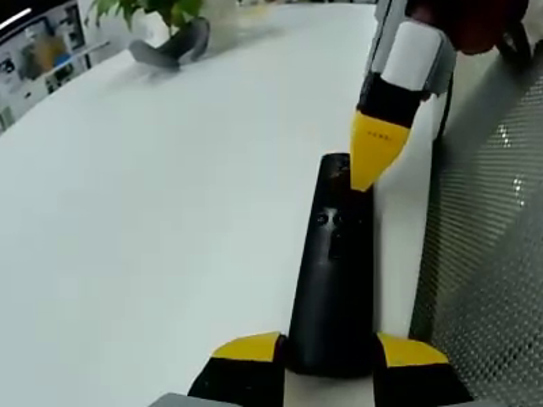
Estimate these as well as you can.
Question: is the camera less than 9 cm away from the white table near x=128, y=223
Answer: No.

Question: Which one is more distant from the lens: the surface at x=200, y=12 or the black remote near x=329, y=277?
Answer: The farther one is the surface at x=200, y=12.

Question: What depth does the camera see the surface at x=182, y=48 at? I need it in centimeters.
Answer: 52.1 cm, roughly.

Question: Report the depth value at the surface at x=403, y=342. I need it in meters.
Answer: That's 0.089 m.

